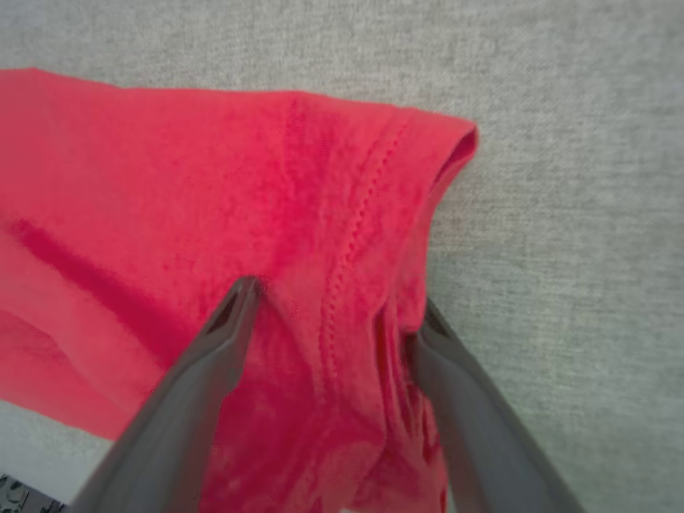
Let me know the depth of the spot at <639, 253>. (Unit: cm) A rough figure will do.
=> The camera is 8 cm from the spot at <639, 253>.
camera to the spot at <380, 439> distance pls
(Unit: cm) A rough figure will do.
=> Its depth is about 10 cm.
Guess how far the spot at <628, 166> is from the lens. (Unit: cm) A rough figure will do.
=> Depth: 8 cm.
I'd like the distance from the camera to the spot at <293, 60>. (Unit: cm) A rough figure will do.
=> Close to 10 cm.
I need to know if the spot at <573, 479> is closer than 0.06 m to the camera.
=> No.
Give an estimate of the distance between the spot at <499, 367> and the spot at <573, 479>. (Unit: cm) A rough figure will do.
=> Around 3 cm, point to point.
